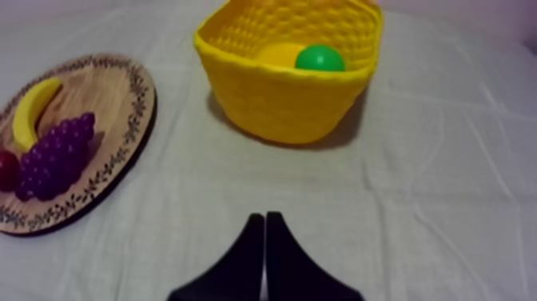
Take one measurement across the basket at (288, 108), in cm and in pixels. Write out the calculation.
Physical size ≈ 15.9 cm
Edges: (205, 72), (374, 72)
Apparent size = 374 − 205 = 169 px
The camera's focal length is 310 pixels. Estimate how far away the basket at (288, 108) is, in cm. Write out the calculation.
Depth = focal length × physical size / apparent size = 310 × 15.9 / 169 = 29.2 cm
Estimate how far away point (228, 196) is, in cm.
29.4
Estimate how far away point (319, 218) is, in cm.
28.4
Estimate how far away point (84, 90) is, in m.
0.383
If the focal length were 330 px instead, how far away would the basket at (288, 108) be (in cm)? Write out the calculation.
Depth = focal length × physical size / apparent size = 330 × 15.9 / 169 = 31.0 cm
